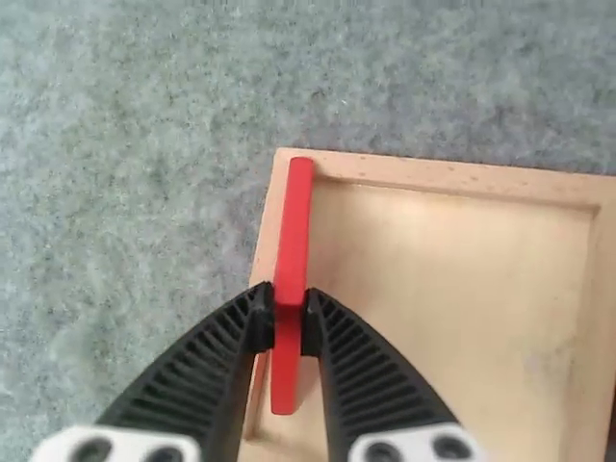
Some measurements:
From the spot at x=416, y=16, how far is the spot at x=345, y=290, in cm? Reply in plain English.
Around 11.0 cm, point to point.
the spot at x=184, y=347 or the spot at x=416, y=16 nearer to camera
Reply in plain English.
the spot at x=184, y=347
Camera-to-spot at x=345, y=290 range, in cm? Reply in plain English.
16.3 cm from the camera.
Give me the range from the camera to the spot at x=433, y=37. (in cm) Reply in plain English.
Roughly 16.7 cm.
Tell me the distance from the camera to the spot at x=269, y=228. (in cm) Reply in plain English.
It's roughly 17.4 cm from the lens.
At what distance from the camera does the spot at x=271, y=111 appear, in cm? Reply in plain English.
Depth: 18.3 cm.
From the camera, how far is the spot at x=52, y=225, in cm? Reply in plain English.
21.1 cm.
